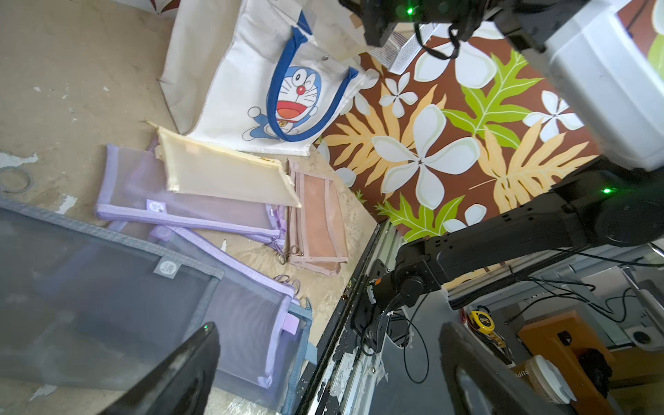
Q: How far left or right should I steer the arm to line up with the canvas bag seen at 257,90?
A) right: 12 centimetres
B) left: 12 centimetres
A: B) left: 12 centimetres
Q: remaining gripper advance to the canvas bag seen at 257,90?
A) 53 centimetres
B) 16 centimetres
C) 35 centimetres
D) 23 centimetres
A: C) 35 centimetres
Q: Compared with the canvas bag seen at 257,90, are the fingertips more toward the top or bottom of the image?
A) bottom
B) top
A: A) bottom
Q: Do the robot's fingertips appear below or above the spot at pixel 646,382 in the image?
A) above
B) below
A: A) above
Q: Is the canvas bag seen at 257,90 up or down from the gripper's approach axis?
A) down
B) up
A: B) up
